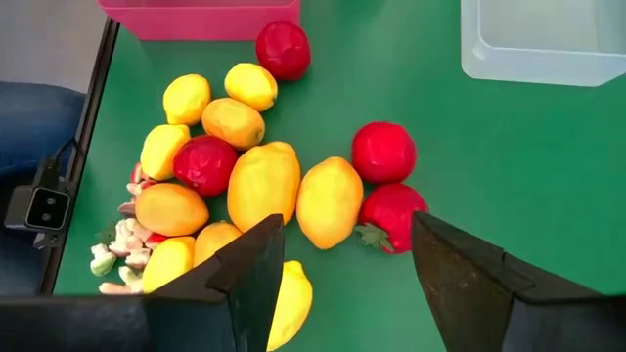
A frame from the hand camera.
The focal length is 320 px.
<question>quick one: in the image, would the small yellow lemon at (188, 92) go down or up to get to the fruit at (331, 186)? Return JSON.</question>
<answer>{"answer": "down"}</answer>
<question>Is the claw hovering to the left of the small yellow lemon at (188, 92)? Return JSON.</question>
<answer>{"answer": false}</answer>
<question>From the viewpoint of the camera, is the fruit at (331, 186) to the right or left of the small yellow lemon at (188, 92)? Return JSON.</question>
<answer>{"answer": "right"}</answer>
